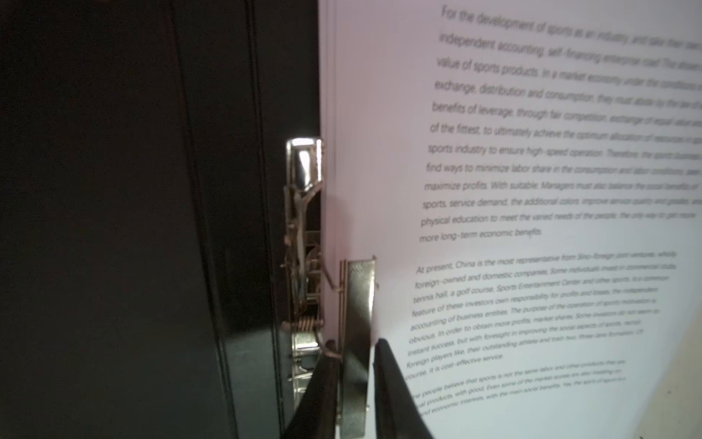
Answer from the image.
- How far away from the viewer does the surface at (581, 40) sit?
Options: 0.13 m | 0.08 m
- 0.08 m
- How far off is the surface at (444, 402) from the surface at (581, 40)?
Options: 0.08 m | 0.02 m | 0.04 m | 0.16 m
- 0.16 m
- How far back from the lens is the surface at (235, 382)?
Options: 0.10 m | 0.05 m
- 0.10 m
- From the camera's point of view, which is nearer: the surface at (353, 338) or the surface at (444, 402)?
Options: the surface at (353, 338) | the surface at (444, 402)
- the surface at (353, 338)
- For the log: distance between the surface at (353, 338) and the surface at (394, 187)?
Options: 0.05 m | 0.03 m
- 0.05 m
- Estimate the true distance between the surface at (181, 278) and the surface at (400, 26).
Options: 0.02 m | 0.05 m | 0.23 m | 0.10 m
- 0.10 m
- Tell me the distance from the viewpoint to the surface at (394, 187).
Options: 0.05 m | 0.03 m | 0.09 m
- 0.09 m
